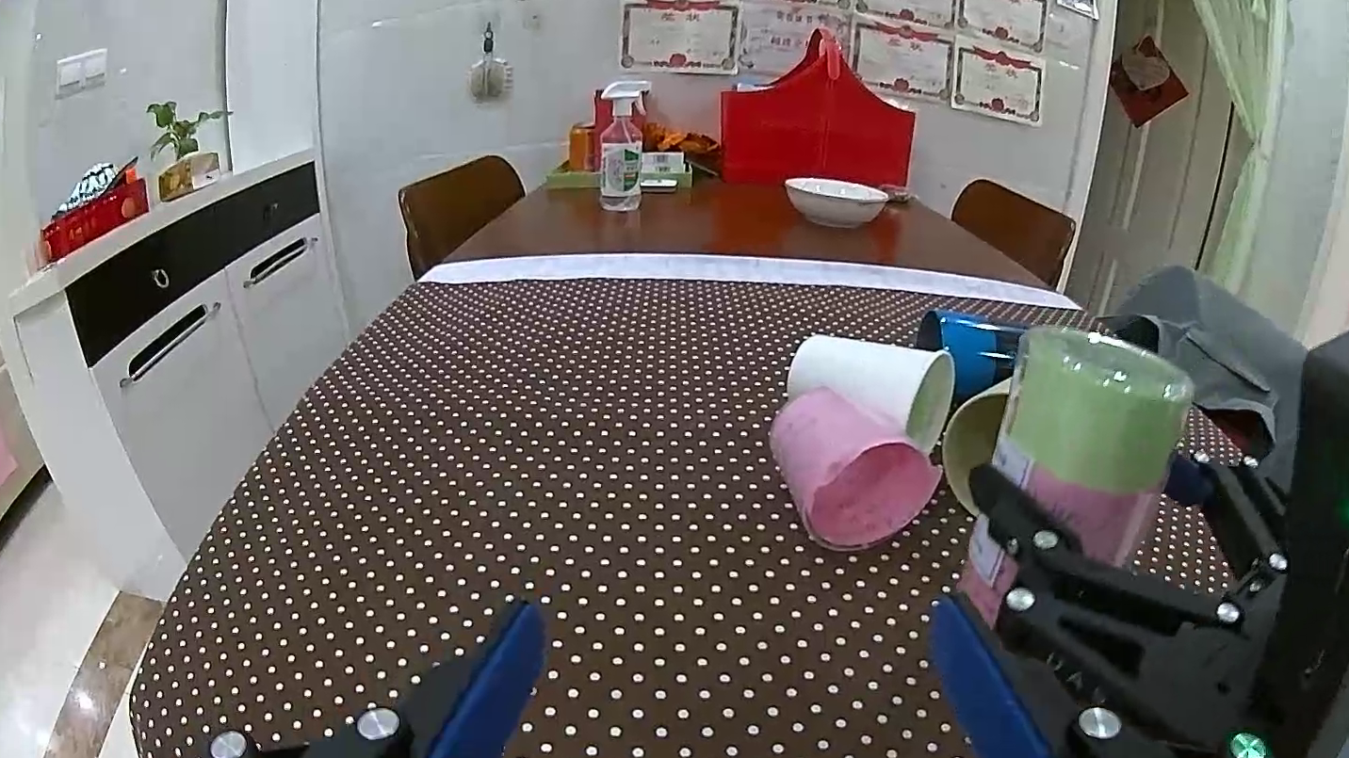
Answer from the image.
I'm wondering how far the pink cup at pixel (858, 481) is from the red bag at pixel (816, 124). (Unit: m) 1.072 m
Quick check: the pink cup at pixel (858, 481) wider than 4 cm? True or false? true
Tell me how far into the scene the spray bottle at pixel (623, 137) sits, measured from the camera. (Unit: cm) 80.8 cm
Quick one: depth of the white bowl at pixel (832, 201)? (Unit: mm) 808 mm
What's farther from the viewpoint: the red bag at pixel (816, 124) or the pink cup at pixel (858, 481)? the red bag
